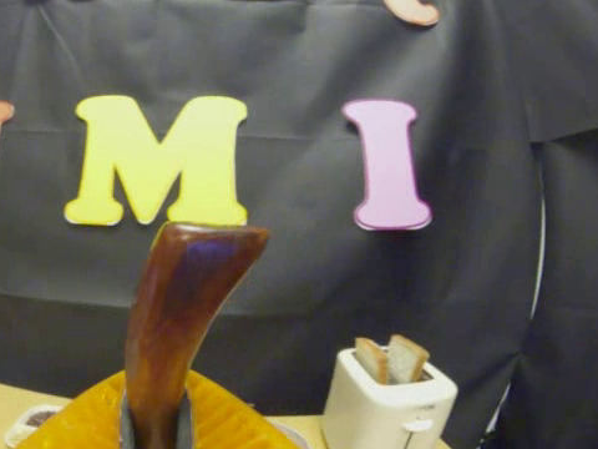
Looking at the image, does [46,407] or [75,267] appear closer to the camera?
[46,407]

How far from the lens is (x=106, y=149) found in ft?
2.287

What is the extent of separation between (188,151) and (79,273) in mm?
340

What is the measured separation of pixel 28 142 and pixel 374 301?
785mm

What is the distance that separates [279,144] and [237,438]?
0.730 meters

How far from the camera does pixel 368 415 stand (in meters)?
0.427

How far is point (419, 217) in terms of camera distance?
827mm

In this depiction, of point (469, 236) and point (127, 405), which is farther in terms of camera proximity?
point (469, 236)

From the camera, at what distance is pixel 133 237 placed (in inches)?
27.65

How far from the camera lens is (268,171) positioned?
77.2 centimetres

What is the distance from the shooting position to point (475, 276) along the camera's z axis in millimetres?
868

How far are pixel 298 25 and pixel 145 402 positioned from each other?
3.016 ft

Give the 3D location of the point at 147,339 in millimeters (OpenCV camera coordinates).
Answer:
(-37, 34, 95)

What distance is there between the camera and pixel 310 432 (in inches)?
22.40

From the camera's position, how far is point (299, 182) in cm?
77.8

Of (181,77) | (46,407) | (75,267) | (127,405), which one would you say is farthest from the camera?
(181,77)

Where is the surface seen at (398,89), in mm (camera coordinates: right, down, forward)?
(242, -327, 845)

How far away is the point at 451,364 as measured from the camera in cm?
85.0

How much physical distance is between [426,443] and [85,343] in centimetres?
62.3

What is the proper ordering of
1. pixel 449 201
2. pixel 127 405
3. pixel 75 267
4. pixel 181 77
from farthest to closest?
pixel 449 201 → pixel 181 77 → pixel 75 267 → pixel 127 405

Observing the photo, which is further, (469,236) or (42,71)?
(469,236)

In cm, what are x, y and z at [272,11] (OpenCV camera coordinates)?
(-1.9, -53.7, 80.5)

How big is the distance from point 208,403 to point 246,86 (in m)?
0.774
